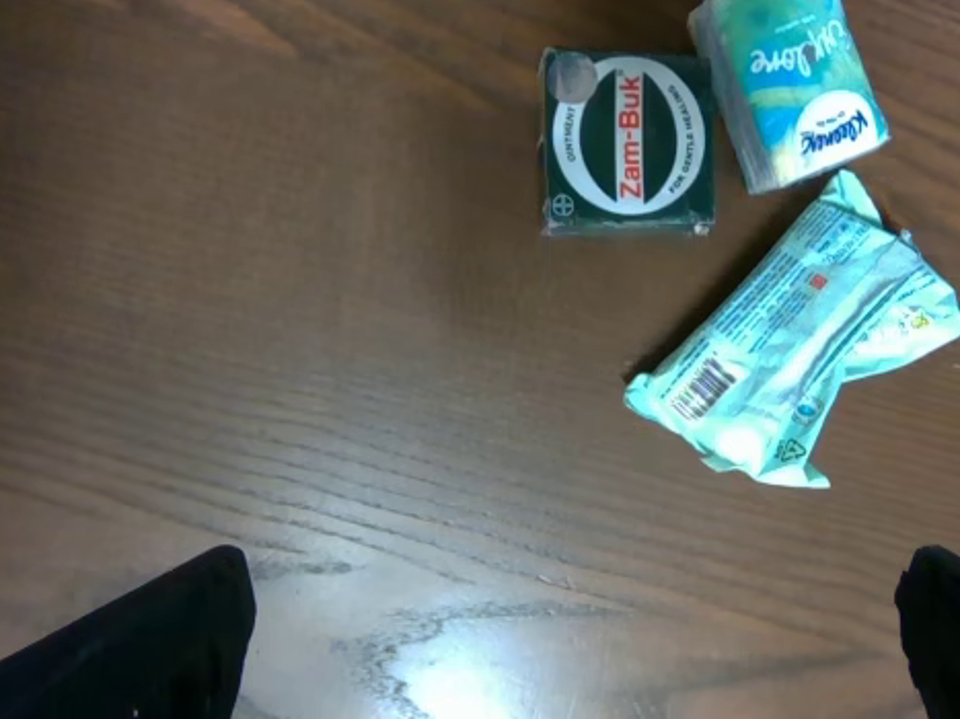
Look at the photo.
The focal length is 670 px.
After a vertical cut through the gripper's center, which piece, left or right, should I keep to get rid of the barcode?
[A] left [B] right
A
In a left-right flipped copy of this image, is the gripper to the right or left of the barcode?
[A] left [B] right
B
